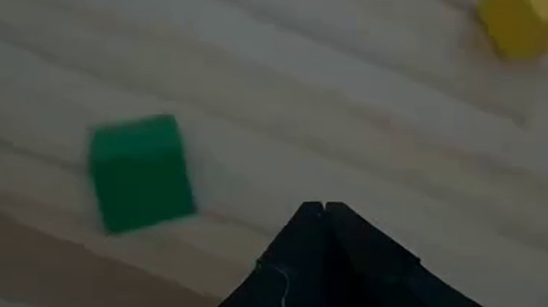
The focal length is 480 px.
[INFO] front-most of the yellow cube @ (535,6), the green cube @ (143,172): The green cube.
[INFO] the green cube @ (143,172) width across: 3.2 cm.
